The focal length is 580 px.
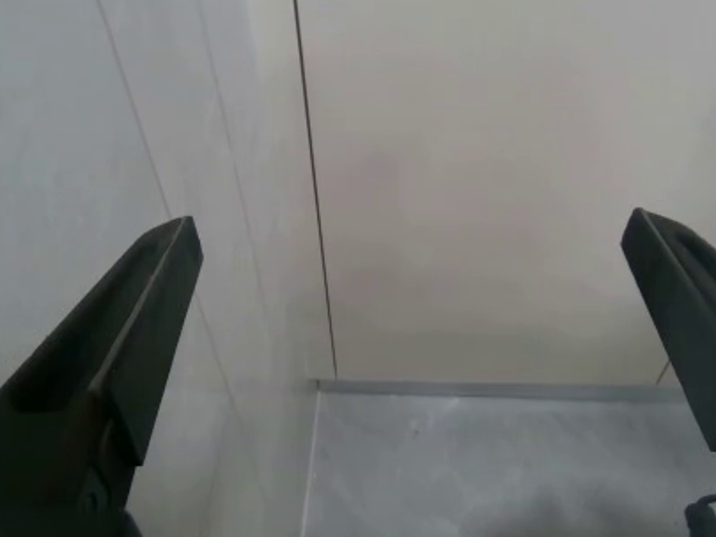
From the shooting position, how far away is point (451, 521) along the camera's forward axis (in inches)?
28.49

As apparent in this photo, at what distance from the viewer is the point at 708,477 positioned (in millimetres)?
742

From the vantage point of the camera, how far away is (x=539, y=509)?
0.727m

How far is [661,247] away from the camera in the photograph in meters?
0.111

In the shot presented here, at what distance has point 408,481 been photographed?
75.5 centimetres

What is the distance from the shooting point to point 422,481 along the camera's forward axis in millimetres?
754

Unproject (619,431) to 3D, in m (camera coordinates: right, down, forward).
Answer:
(0.359, 0.224, 0.785)

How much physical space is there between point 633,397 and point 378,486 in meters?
0.386

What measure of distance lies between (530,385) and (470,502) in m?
0.194

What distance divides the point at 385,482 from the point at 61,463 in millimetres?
731

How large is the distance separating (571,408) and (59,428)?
2.707 feet

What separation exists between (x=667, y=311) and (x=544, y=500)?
0.709 metres

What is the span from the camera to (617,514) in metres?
0.719

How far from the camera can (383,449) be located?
782mm

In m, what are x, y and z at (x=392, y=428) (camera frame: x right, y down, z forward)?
(0.048, 0.219, 0.799)

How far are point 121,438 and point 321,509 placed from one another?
2.320 ft

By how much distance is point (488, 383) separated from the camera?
0.842 m

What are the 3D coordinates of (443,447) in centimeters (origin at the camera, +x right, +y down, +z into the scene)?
(11.6, 24.1, 78.1)
